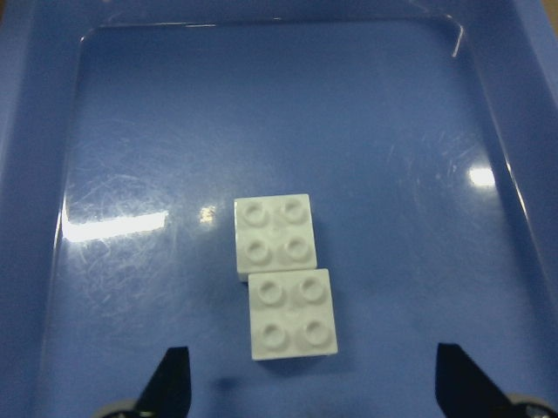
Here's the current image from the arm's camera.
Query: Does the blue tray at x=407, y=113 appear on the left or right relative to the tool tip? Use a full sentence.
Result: For alignment with the blue tray at x=407, y=113, the direction of travel is right.
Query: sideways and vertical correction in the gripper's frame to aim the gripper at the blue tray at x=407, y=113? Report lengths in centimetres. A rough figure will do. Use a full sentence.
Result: The sideways and vertical offset from the gripper's axis to the blue tray at x=407, y=113 is 5 cm to the right and 10 cm up.
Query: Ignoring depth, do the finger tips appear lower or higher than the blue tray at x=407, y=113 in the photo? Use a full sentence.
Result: The finger tips are lower in the photo.
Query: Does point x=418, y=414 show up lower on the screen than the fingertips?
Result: Yes.
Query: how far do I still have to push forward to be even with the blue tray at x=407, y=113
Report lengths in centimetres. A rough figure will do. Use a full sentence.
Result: The forward offset of the blue tray at x=407, y=113 from the gripper's fingertips along the approach axis is 6 cm.
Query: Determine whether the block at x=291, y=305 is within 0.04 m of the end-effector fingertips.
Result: yes
